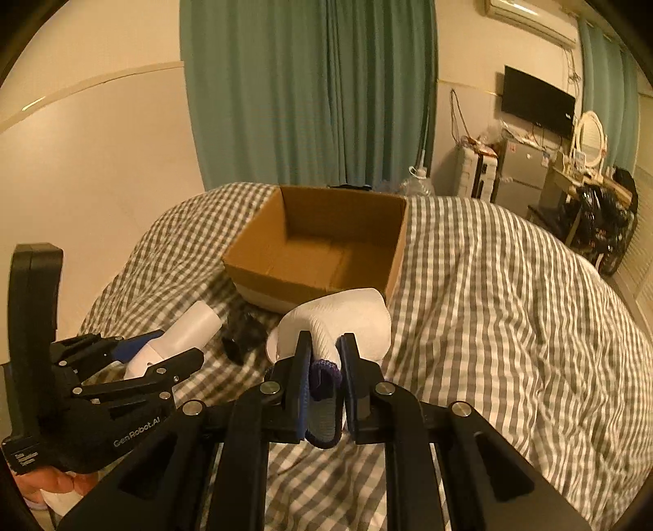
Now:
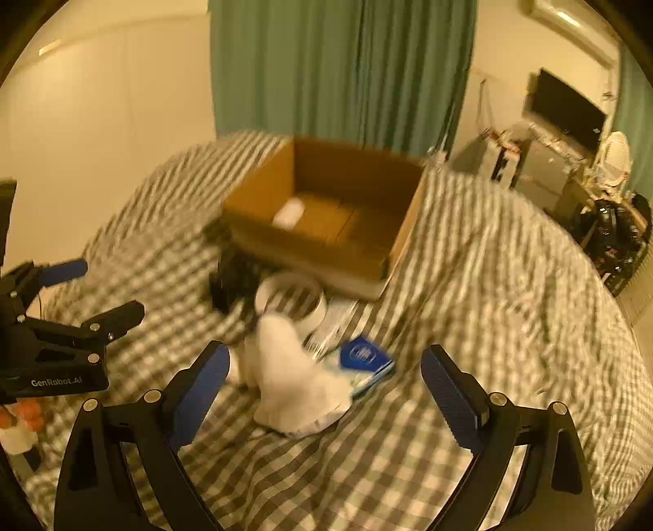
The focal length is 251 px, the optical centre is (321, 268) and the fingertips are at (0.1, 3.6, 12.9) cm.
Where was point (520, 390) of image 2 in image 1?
[518, 395]
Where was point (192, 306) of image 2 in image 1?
[210, 362]
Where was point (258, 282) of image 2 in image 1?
[267, 330]
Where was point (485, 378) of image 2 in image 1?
[483, 391]
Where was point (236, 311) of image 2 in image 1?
[250, 361]
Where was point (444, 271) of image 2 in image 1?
[436, 295]
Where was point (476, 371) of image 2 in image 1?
[475, 387]
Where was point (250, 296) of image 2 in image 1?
[261, 345]
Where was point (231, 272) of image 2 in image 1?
[240, 325]
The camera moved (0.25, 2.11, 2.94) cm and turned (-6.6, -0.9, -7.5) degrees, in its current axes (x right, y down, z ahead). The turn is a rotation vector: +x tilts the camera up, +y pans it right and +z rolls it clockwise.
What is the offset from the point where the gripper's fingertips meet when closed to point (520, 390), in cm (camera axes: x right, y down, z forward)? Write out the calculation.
Match in image 1: (518, 395)
Lens distortion: too large to triangulate
Depth by eye ≈ 16.9 cm
Right of the camera ≈ 20.1 cm
Down from the camera ≈ 12.3 cm
Offset = (right, down, depth) - fingertips = (20.1, 12.3, 16.9) - (0.1, 3.6, 12.9) = (20.0, 8.7, 4.0) cm
If I closed now, would that point be between the fingertips? no
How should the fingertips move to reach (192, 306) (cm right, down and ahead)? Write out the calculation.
Match in image 1: (210, 362)
Lens distortion: too large to triangulate
Depth by eye ≈ 28.7 cm
Right of the camera ≈ -16.4 cm
Down from the camera ≈ 4.8 cm
Offset = (right, down, depth) - fingertips = (-16.4, 4.8, 28.7) - (0.1, 3.6, 12.9) = (-16.5, 1.2, 15.8) cm
If I closed now, would that point be between the fingertips? no
